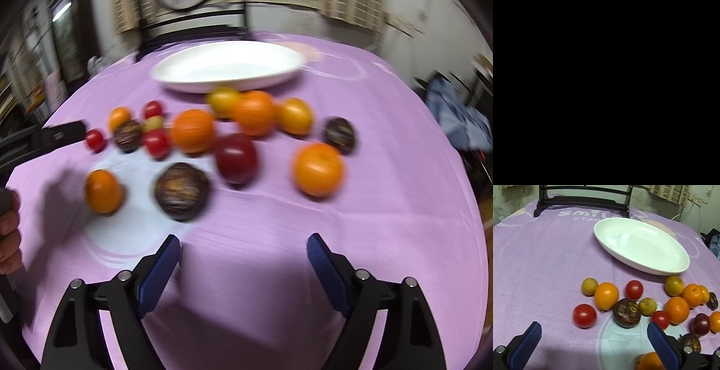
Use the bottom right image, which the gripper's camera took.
Estimate the camera's range to the white dish at (640, 248).
(A) 16.8 cm
(B) 31.8 cm
(B) 31.8 cm
What is the distance between the camera and the purple-clothed table at (520, 277)?
(A) 12.0 cm
(B) 19.0 cm
(B) 19.0 cm
The point at (512, 274) or the point at (632, 226), which one's closer?
(A) the point at (512, 274)
(B) the point at (632, 226)
(A) the point at (512, 274)
